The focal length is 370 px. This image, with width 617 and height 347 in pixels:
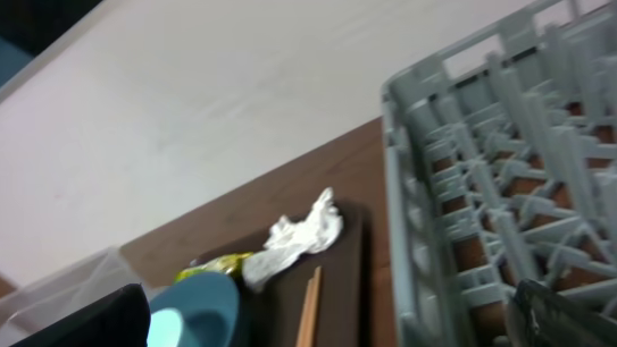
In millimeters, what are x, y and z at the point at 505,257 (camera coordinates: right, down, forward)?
(142, 61, 259)

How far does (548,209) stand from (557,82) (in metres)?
0.181

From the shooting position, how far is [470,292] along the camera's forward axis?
24.9cm

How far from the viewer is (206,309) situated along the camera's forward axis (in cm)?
41.7

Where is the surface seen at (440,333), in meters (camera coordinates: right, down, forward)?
(0.065, 0.080, 0.178)

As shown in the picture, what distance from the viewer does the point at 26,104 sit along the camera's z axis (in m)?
0.679

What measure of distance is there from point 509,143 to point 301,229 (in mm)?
231

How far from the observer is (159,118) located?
65.9 centimetres

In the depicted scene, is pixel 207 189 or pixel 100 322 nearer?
pixel 100 322

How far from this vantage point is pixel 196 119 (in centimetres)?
65.2

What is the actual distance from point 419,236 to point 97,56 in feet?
2.009

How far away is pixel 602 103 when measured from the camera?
30.4 centimetres

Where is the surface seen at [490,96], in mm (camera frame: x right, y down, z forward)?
(209, -88, 414)

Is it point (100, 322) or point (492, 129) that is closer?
point (100, 322)

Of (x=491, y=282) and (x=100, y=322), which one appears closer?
(x=100, y=322)

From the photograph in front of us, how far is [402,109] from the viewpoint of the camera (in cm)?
42.2

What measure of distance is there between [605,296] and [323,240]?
24.7cm

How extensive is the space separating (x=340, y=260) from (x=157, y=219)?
0.536 meters

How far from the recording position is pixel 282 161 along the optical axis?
674 millimetres

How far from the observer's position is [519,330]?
0.085 m

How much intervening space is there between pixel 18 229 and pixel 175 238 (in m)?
0.442

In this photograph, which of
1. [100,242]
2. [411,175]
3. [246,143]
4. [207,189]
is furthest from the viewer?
[100,242]

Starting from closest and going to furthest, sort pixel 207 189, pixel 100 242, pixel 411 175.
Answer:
pixel 411 175
pixel 207 189
pixel 100 242
